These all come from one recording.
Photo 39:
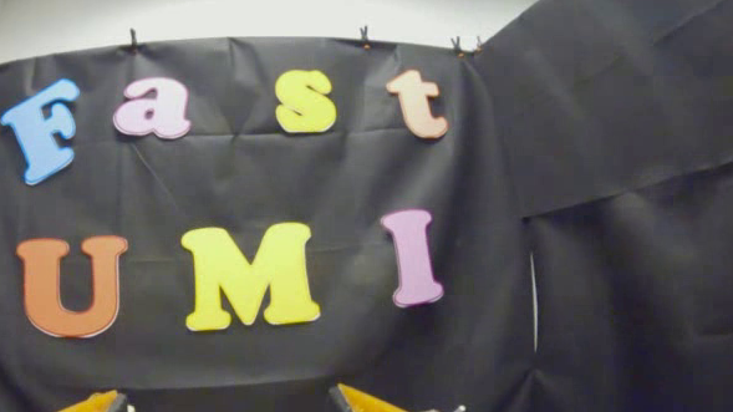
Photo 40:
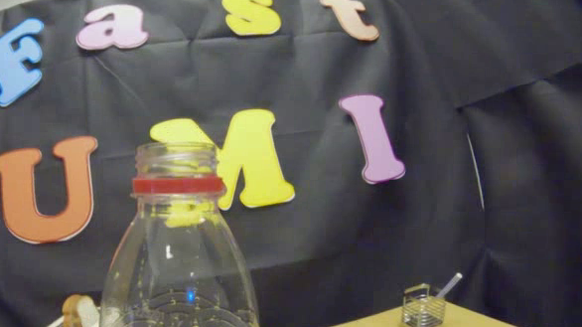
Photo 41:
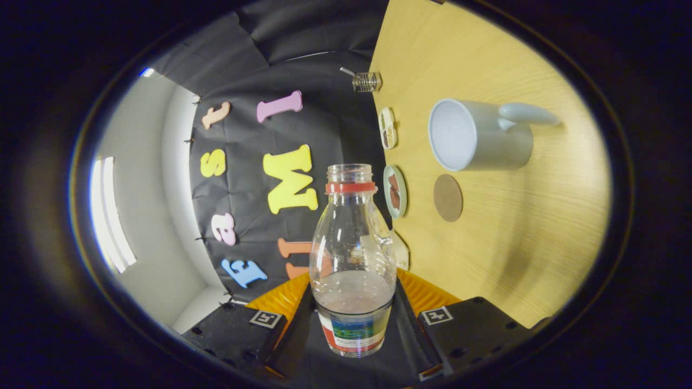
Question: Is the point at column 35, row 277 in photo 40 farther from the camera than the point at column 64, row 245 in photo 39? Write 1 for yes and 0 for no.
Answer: 0

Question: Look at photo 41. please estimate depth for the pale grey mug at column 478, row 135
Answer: 9.5 centimetres

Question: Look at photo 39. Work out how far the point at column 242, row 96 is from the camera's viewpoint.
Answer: 118.1 centimetres

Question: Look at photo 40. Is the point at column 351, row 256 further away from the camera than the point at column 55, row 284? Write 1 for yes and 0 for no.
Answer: 1

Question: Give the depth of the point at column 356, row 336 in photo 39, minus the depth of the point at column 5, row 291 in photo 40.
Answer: 49.8 centimetres

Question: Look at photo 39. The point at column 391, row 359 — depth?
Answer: 105.1 centimetres

